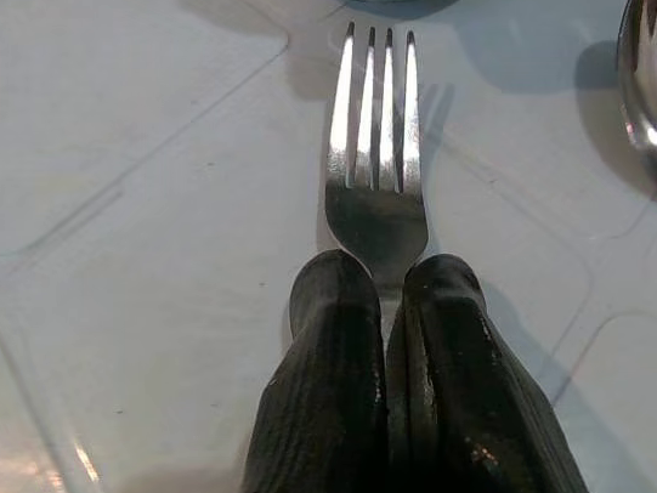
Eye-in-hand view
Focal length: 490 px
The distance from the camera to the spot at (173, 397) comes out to 0.10m.
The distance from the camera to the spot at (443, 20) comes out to 0.16m.
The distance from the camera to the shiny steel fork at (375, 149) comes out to 0.13m.
